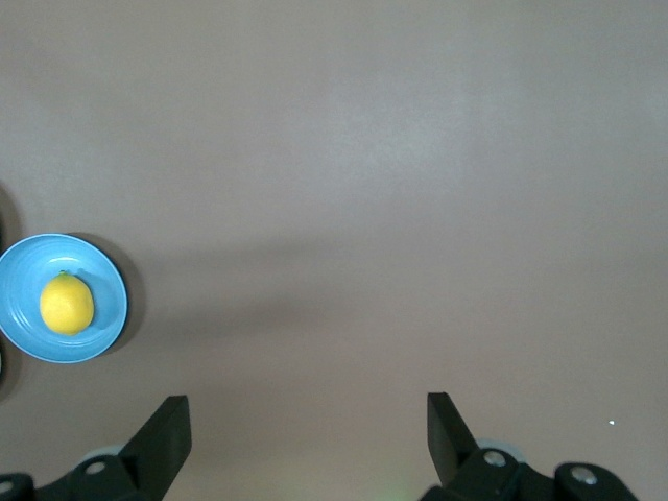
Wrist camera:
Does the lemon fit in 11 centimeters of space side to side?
yep

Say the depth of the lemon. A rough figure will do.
56 centimeters

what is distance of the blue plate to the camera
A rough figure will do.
61 centimeters

